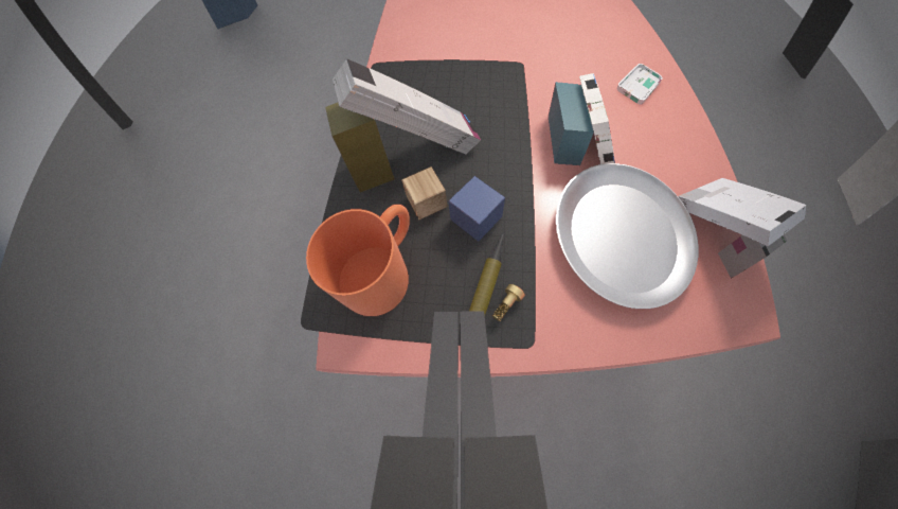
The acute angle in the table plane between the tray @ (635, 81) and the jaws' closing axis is 46 deg.
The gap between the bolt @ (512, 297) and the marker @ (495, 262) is 0.6 centimetres.
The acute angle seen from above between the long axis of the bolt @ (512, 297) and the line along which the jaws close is 52 deg.
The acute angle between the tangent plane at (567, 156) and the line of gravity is 0 deg.
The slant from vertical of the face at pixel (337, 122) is 90 deg.
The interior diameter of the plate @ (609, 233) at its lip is 17.3 centimetres.
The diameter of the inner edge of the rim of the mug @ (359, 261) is 7.5 centimetres.
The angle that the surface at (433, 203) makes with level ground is 90 deg.
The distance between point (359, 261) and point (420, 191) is 9.7 centimetres.
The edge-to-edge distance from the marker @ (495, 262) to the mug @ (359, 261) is 6.6 centimetres.
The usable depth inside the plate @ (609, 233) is 1.5 centimetres.
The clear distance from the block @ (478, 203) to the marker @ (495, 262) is 1.5 centimetres.
